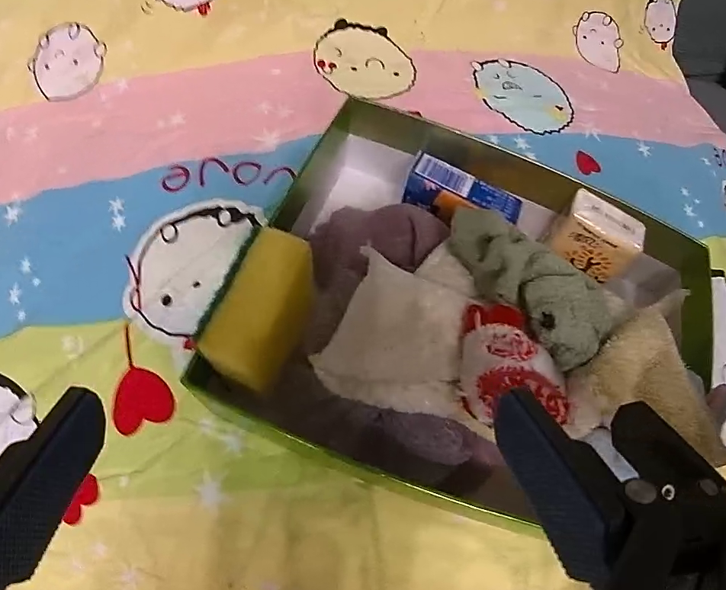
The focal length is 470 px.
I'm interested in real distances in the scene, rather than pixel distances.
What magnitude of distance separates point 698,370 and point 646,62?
0.443m

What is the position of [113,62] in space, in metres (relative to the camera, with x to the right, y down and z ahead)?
(-0.228, -0.215, 0.350)

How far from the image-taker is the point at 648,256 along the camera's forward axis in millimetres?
291

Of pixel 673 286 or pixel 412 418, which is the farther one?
pixel 673 286

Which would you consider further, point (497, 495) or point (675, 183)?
point (675, 183)

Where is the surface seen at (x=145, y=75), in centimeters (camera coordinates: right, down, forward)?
(-19.7, -20.2, 36.3)

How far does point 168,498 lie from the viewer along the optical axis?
232 mm

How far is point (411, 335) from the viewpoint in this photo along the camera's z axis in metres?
0.196

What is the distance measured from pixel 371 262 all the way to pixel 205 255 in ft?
0.470

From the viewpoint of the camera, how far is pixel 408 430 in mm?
217

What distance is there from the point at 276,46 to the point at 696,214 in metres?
0.439

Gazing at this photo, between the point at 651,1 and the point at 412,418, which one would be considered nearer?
the point at 412,418

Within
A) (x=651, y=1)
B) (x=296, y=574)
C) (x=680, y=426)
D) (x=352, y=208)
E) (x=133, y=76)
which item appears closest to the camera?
(x=680, y=426)

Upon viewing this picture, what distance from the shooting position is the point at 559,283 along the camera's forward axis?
0.203m

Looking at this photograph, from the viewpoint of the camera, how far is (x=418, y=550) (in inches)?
9.28

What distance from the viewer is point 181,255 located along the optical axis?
11.53 inches

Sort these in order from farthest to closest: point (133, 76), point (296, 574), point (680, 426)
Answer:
point (133, 76) → point (296, 574) → point (680, 426)

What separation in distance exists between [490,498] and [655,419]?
13.5cm

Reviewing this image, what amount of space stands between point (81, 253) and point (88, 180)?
67mm

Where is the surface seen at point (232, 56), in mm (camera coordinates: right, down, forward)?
(-116, -220, 378)

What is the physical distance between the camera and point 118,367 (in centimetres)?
25.9

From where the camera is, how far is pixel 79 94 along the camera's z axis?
0.346 m

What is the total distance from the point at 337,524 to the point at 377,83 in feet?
1.144
